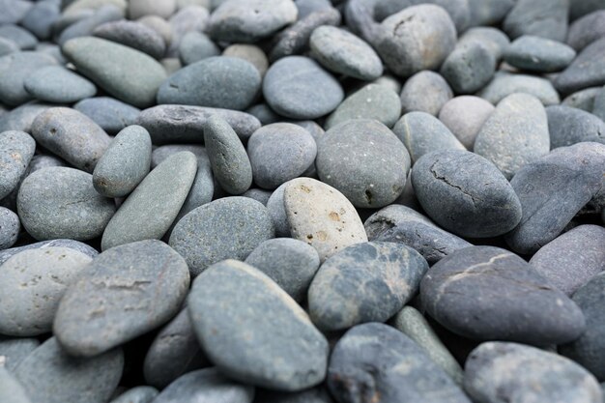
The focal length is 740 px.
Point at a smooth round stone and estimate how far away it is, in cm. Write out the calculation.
Position in the image: (498, 299)
Endpoints: (424, 277), (583, 324)
Apparent size = √((583 − 424)² + (324 − 277)²) = 166 px
Real size ≈ 6.4 cm
Distance from the camera = focal length × real size / apparent size = 740 × 6.4 / 166 = 28.5 cm
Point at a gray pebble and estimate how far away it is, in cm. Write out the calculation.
Position in the image: (251, 329)
Endpoints: (196, 278), (319, 383)
Apparent size = √((319 − 196)² + (383 − 278)²) = 162 px
Real size ≈ 5.8 cm
Distance from the camera = focal length × real size / apparent size = 740 × 5.8 / 162 = 26.5 cm
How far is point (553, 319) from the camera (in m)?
0.273
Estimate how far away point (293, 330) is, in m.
0.272
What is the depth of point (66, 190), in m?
0.352
